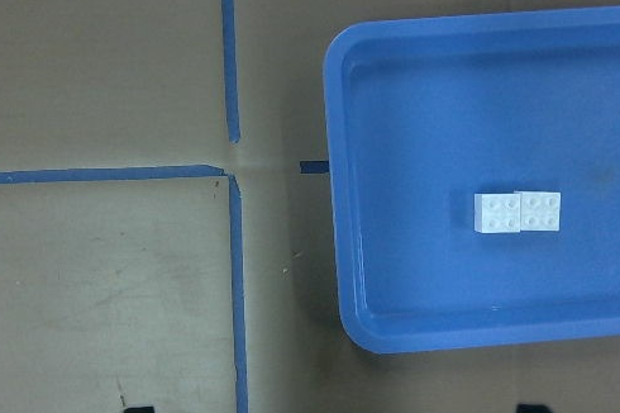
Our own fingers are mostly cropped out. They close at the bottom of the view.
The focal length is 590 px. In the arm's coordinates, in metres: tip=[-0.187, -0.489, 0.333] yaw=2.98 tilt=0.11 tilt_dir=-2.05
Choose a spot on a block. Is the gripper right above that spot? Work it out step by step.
Block: pixel (496, 210)
Going straight down, the gripper lands at: (297, 265)
Gap right in the image: about 0.165 m
Gap up in the image: about 0.043 m
Image right, in the arm's axes = (cos(yaw), sin(yaw)) = (cos(2.98), sin(2.98)) = (-0.987, 0.161)
Image up, in the arm's axes = (-sin(yaw), cos(yaw)) = (-0.161, -0.987)
Move = gap right * image right + gap up * image up = 0.165 * (-0.987, 0.161) + 0.043 * (-0.161, -0.987) = (-0.170, -0.016) m
Goal = tip + move = (-0.187, -0.489) + (-0.170, -0.016) = (-0.357, -0.505) m
Length of the move = sqrt((-0.170)^2 + (-0.016)^2) = 0.171 m
Lined up (within 0.02 m)? 0.171 >= 0.02, so no
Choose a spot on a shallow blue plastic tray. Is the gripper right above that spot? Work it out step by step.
Shallow blue plastic tray: pixel (572, 103)
Going straight down, the gripper lands at: (297, 265)
Gap right in the image: about 0.238 m
Gap up in the image: about 0.133 m
Image right, in the arm's axes = (cos(yaw), sin(yaw)) = (cos(2.98), sin(2.98)) = (-0.987, 0.161)
Image up, in the arm's axes = (-sin(yaw), cos(yaw)) = (-0.161, -0.987)
Move = gap right * image right + gap up * image up = 0.238 * (-0.987, 0.161) + 0.133 * (-0.161, -0.987) = (-0.256, -0.093) m
Goal = tip + move = (-0.187, -0.489) + (-0.256, -0.093) = (-0.443, -0.582) m
Length of the move = sqrt((-0.256)^2 + (-0.093)^2) = 0.272 m
Lined up (within 0.02 m)? 0.272 >= 0.02, so no
